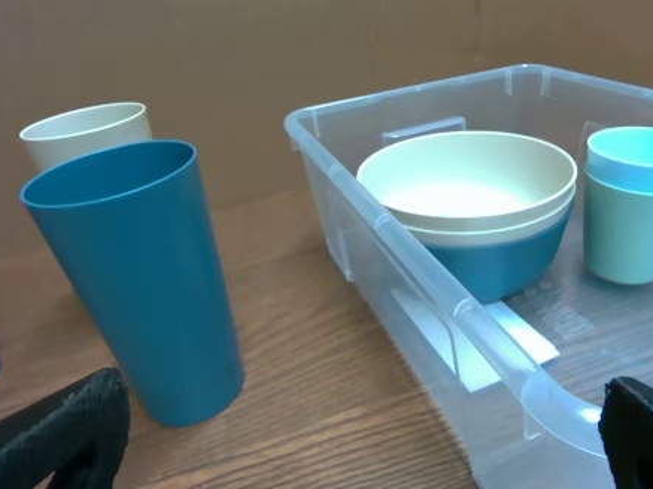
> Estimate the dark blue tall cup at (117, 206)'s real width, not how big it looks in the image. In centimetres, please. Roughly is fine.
Roughly 8 centimetres.
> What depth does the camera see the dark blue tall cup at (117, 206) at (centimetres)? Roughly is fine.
Estimated at 23 centimetres.
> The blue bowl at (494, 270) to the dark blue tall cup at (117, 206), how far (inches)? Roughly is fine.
Close to 9 inches.
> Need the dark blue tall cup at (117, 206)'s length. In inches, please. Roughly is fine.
Looks like 7 inches.
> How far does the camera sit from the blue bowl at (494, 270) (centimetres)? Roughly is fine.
The camera is 34 centimetres from the blue bowl at (494, 270).
